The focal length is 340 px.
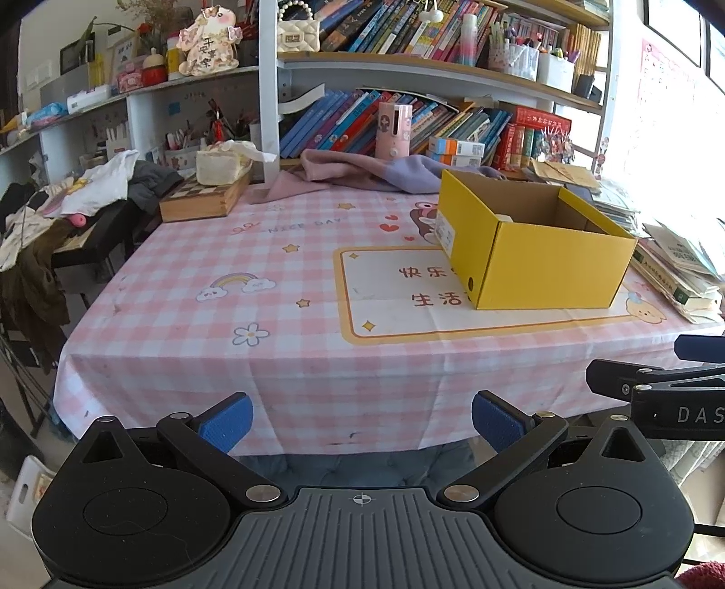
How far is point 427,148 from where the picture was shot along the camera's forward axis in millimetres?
804

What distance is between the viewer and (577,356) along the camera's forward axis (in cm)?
36.5

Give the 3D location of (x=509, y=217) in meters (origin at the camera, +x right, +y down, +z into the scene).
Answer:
(0.244, -0.161, 0.516)

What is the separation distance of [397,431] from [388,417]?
0.04 m

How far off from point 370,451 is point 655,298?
575mm

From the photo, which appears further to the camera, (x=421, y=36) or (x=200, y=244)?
(x=421, y=36)

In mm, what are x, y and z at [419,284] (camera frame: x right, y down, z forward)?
(72, -37, 433)

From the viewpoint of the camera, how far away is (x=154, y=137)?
2.577 feet

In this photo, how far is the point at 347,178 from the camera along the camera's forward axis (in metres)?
0.73

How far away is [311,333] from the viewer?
35.2cm

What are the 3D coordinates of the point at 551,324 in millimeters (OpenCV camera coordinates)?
(238, 14, 382)

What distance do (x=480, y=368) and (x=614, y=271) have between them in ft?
0.82

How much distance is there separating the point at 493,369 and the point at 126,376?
0.42m

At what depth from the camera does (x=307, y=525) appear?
0.05 metres

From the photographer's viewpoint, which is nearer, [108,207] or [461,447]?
[108,207]

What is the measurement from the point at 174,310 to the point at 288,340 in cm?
16.2

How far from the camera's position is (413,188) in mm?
713

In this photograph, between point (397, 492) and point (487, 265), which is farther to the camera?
point (487, 265)

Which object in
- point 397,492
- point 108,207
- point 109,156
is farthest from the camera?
point 109,156

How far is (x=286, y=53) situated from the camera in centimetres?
59.3

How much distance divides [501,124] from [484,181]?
48.0cm

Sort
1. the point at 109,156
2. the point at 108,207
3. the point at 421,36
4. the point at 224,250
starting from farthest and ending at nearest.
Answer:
the point at 109,156, the point at 421,36, the point at 108,207, the point at 224,250

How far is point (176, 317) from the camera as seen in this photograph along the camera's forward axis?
0.36 m
